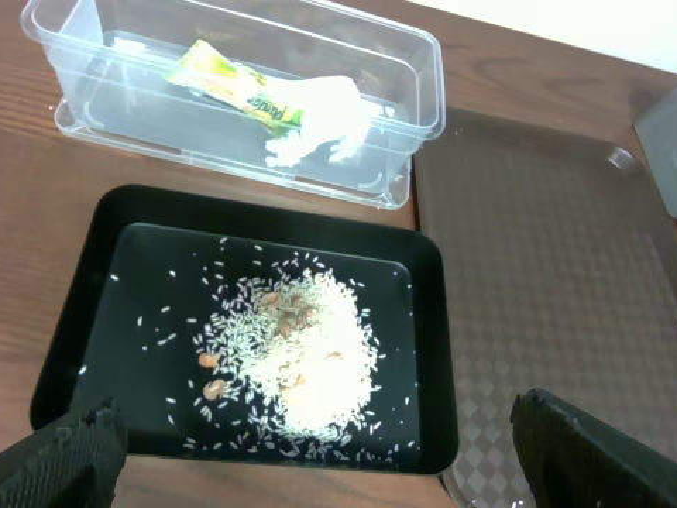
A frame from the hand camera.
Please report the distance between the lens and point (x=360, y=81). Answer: 46.4 cm
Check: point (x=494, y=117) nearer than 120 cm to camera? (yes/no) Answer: Yes
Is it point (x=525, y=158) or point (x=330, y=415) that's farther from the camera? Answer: Point (x=525, y=158)
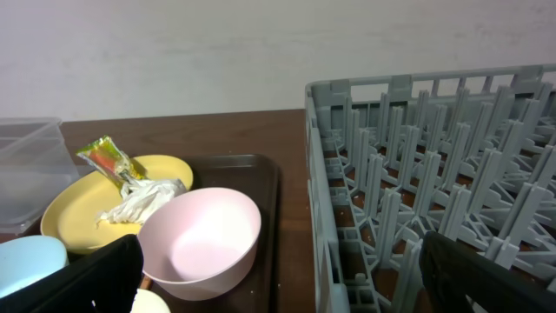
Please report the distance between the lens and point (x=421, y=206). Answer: 29.2 cm
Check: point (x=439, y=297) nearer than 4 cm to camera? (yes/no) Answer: No
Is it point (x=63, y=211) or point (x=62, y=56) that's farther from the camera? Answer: Point (x=62, y=56)
